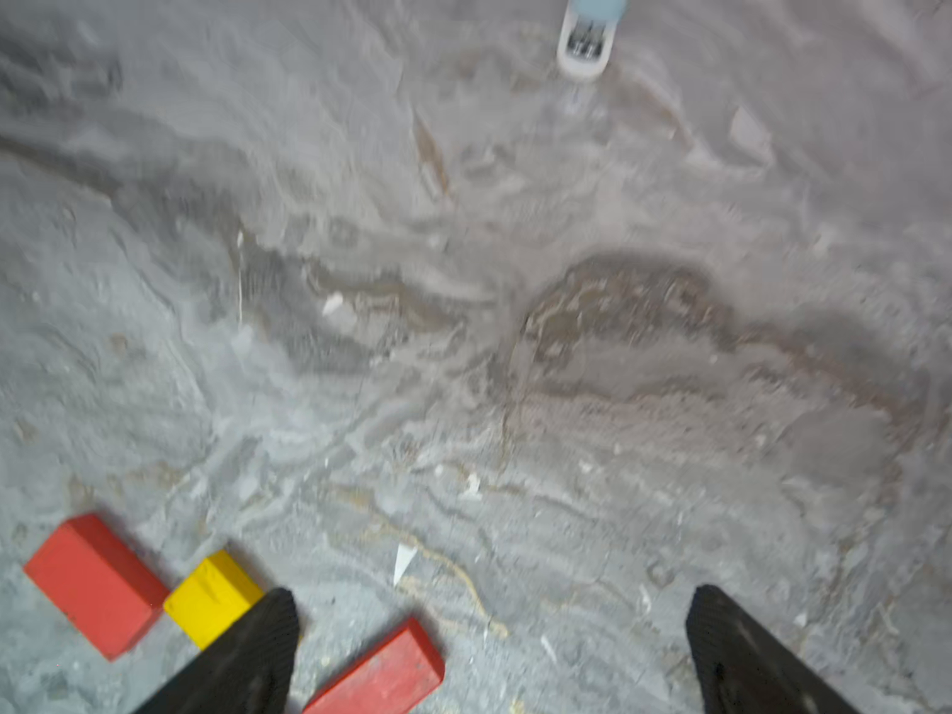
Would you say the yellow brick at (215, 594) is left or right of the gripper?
Left.

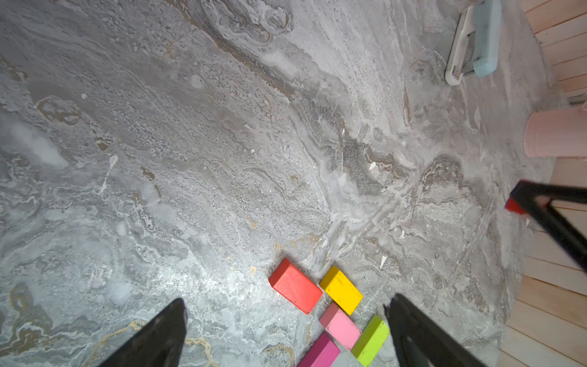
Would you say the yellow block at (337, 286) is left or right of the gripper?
Right.

